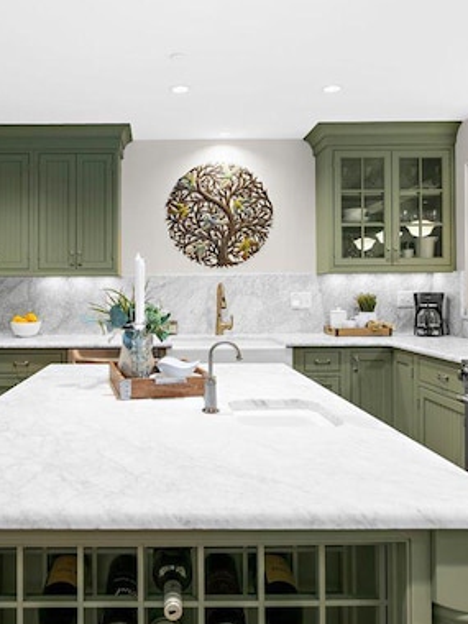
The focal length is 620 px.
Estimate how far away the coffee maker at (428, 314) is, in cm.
469.9
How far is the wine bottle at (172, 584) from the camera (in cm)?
120.8
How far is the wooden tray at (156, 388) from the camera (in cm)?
196.1
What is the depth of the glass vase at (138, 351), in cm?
206.2
